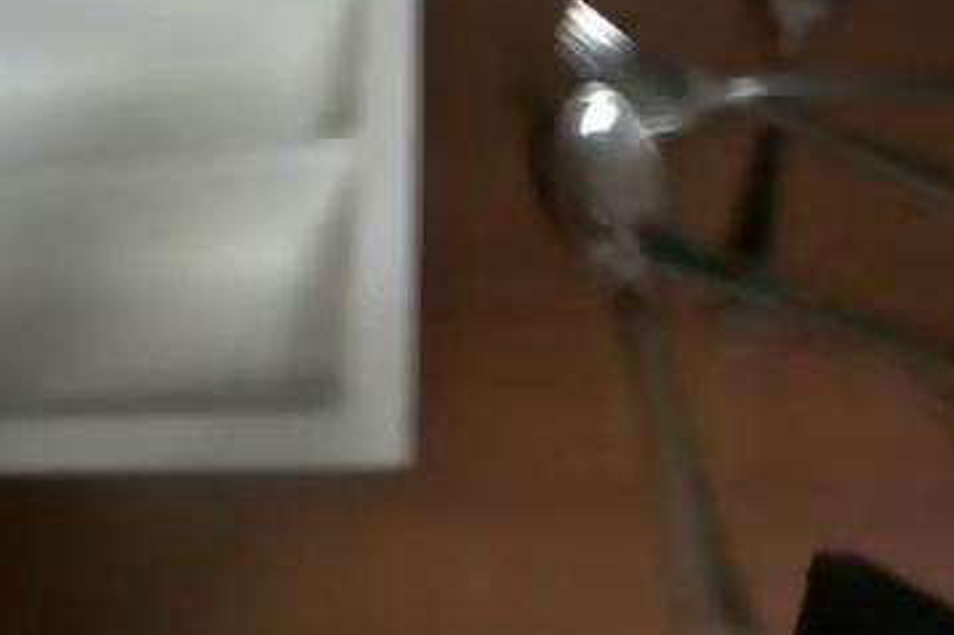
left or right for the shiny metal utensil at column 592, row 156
Right.

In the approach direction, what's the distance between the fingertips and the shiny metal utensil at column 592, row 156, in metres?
0.240 metres.

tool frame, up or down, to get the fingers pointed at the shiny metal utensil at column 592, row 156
Down.

